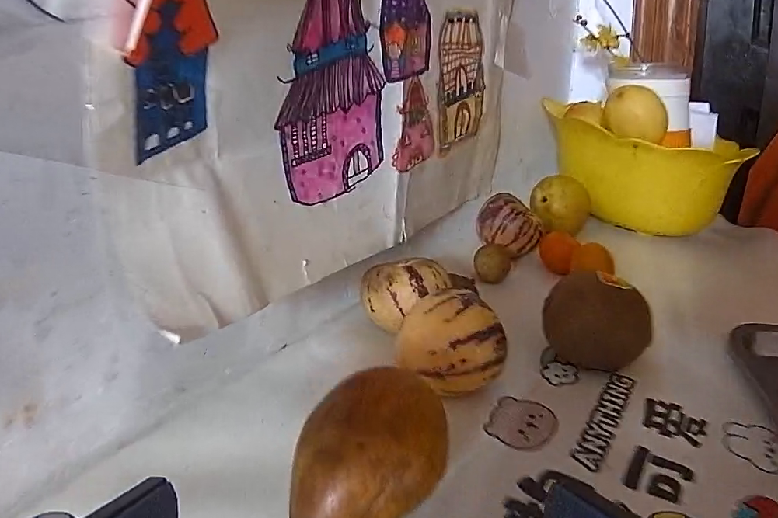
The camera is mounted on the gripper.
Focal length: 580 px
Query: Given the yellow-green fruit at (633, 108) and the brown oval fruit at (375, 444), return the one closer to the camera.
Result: brown oval fruit
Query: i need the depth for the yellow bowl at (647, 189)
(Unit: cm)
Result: 44.4
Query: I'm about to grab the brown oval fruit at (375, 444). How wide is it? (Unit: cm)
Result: 6.7
